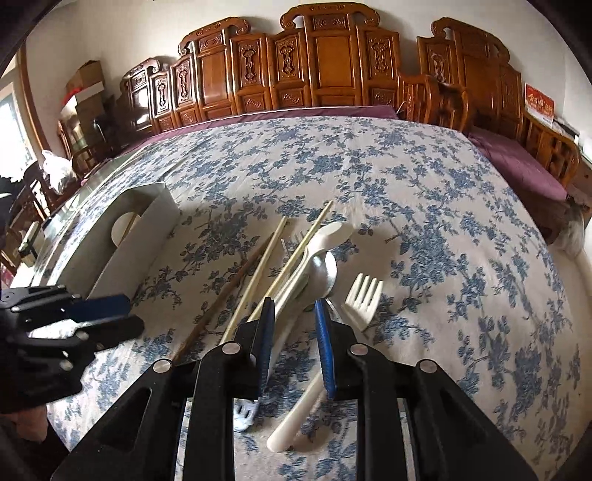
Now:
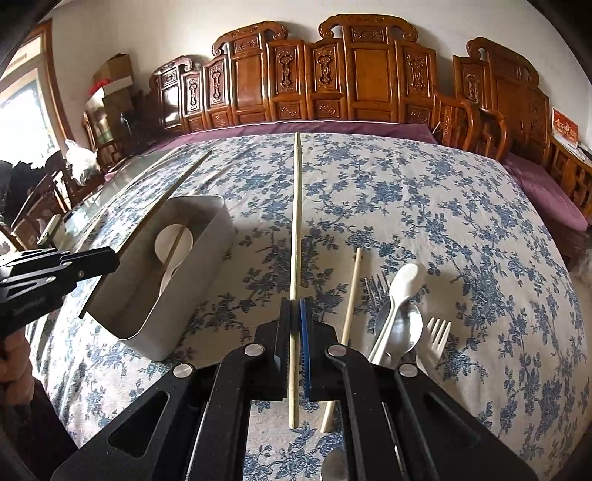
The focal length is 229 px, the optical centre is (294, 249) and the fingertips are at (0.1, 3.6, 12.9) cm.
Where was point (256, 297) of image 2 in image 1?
[189, 267]
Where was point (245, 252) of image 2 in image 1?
[185, 230]
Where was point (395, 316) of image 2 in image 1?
[304, 268]
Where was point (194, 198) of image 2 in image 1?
[144, 187]
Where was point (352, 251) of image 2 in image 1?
[280, 218]
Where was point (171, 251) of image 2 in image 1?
[124, 236]
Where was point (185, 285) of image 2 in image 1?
[130, 262]
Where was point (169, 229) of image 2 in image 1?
[123, 217]
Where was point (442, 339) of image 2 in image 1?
[373, 300]
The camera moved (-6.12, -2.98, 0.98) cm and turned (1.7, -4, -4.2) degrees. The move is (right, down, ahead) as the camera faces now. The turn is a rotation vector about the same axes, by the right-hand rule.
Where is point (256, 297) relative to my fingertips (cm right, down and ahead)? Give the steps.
In image 1: (189, 267)
Lens distortion: too large to triangulate
Depth ≈ 22.8 cm
Right of the camera = (x - centre x) × depth / focal length = (256 - 294) × 22.8 / 229 = -3.8 cm
Down from the camera = (y - centre y) × depth / focal length = (297 - 249) × 22.8 / 229 = 4.8 cm
From the fingertips = (right, down, depth) - fingertips = (-3.8, 4.8, 22.8) - (0.1, 3.6, 12.9) = (-3.9, 1.2, 9.9) cm
Is that point where the fingertips would close? no
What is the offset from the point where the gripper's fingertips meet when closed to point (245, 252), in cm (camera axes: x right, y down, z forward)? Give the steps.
In image 1: (185, 230)
Lens distortion: too large to triangulate
Depth ≈ 27.4 cm
Right of the camera ≈ -6.1 cm
Down from the camera ≈ 0.4 cm
From the fingertips = (right, down, depth) - fingertips = (-6.1, 0.4, 27.4) - (0.1, 3.6, 12.9) = (-6.2, -3.2, 14.5) cm
Is that point where the fingertips would close? no
